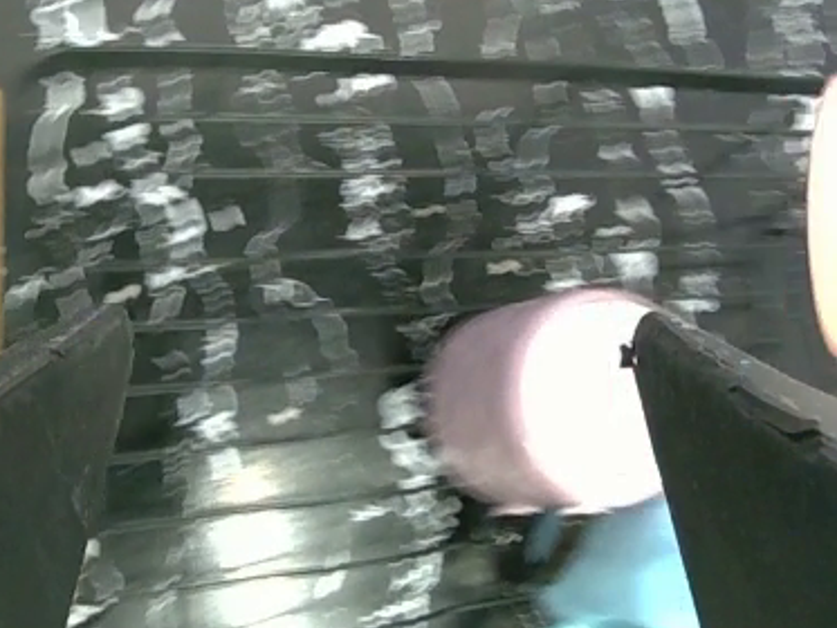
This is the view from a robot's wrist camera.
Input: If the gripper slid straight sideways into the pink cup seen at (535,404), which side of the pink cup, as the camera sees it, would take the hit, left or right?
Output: left
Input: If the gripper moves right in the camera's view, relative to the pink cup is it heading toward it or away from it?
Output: toward it
